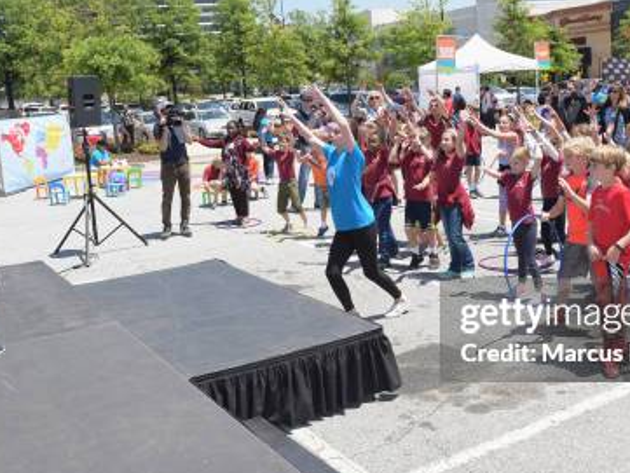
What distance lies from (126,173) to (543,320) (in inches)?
558

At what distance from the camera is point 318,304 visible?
6231 millimetres

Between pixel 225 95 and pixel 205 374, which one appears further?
pixel 225 95

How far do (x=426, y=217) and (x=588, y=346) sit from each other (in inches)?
124

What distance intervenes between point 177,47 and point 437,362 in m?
44.0

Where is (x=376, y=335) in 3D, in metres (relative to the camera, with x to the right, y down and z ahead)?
(0.44, 0.71, 5.57)

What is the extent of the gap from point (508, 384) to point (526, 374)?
237mm

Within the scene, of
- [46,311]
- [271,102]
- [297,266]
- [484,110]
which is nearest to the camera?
[46,311]

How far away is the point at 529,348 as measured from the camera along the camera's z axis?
21.0 feet

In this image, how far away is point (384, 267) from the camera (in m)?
9.46

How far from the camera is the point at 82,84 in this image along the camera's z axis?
1103cm

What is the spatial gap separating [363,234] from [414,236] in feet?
9.00

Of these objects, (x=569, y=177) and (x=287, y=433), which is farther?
(x=569, y=177)

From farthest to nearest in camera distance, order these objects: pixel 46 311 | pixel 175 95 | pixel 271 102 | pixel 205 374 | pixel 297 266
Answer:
pixel 175 95
pixel 271 102
pixel 297 266
pixel 46 311
pixel 205 374

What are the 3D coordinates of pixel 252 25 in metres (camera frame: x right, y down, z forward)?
(-4.17, -14.04, 51.15)

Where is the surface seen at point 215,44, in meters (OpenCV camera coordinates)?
(-6.81, -13.18, 52.93)

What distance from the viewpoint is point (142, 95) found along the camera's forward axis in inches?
1271

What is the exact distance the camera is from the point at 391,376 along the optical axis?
5.65 m

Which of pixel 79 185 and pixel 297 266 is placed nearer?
pixel 297 266

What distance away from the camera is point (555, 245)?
9.57 m

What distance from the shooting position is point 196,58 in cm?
4836

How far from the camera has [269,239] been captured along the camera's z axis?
11870 millimetres

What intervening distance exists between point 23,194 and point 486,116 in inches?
490
